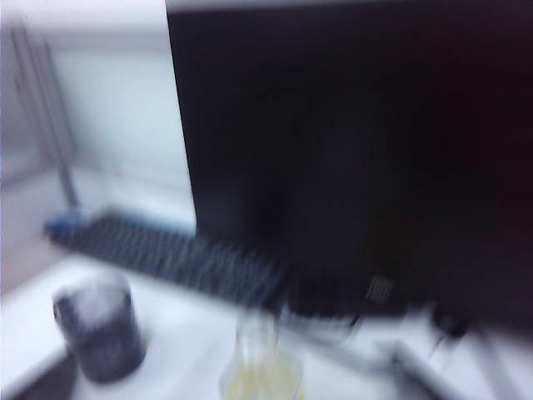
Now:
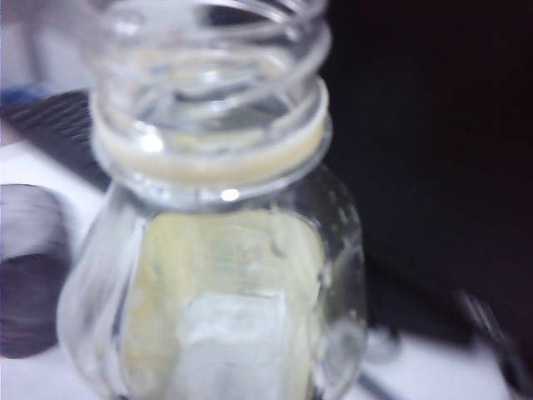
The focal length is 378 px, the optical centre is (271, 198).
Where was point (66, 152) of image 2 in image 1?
[109, 255]
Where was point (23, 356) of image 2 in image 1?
[115, 386]
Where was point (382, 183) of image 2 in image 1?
[307, 229]
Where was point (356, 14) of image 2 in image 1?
[264, 145]
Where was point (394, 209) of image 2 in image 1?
[318, 243]
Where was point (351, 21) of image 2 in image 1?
[263, 149]
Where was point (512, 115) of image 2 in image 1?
[350, 182]
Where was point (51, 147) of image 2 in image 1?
[97, 254]
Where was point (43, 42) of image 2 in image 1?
[73, 178]
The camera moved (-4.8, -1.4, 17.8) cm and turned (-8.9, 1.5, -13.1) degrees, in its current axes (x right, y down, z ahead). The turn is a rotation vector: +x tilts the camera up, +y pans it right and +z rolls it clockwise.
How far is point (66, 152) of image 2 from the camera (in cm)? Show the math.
Match in image 1: (109, 255)
Lens distortion: small
Corrected for the turn = (109, 255) rotated by (8.9, -1.5, 13.1) degrees = (96, 157)
Disparity in x = 96 - 66 = 30 px
Pixels from centre = 96 - 271 = -175 px
Depth = (focal length × move right - pixels from centre × move ahead) / disparity = (378 × (-4.8) - (-175) × 17.8) / 30 = (-1814.4 - (-3115)) / 30 = 1300.6 / 30 = 43.4 cm
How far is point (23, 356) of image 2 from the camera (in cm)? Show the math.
Match in image 1: (115, 386)
Lens distortion: small
Corrected for the turn = (115, 386) rotated by (8.9, -1.5, 13.1) degrees = (82, 281)
Disparity in y = 281 - 356 = -75 px
Pixels from centre = 281 - 198 = 83 px
Depth = (focal length × move down - pixels from centre × move ahead) / disparity = (378 × (-1.4) - 83 × 17.8) / (-75) = (-529.2 - 1477.4) / (-75) = -2006.6 / (-75) = 26.8 cm
